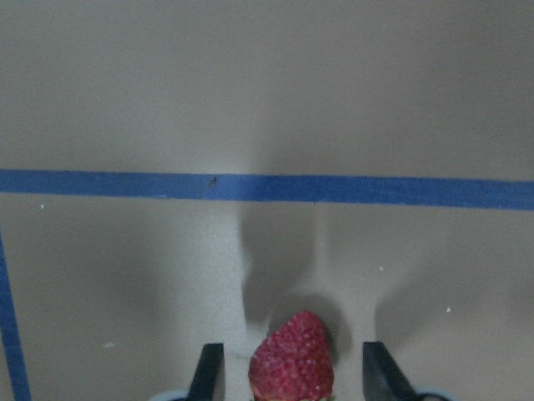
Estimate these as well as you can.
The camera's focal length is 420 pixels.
Operator: left/right distance from the fingertips to the strawberry @ 291,373
Answer in mm. No need to be exact.
Robot: left 2
